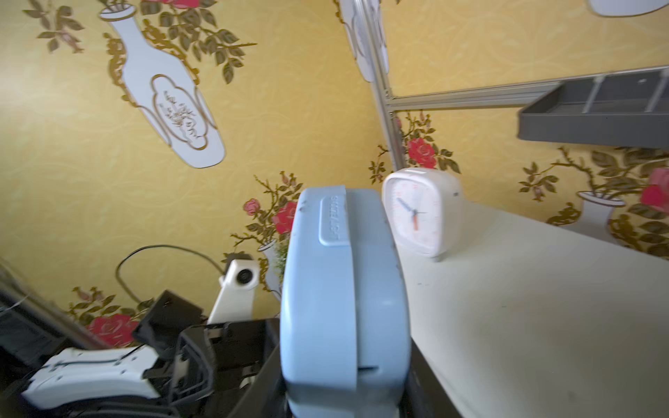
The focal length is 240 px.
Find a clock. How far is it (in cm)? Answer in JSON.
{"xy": [421, 192], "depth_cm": 26.6}
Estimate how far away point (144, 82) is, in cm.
52.6
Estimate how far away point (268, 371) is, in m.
0.07
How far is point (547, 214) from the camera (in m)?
0.55
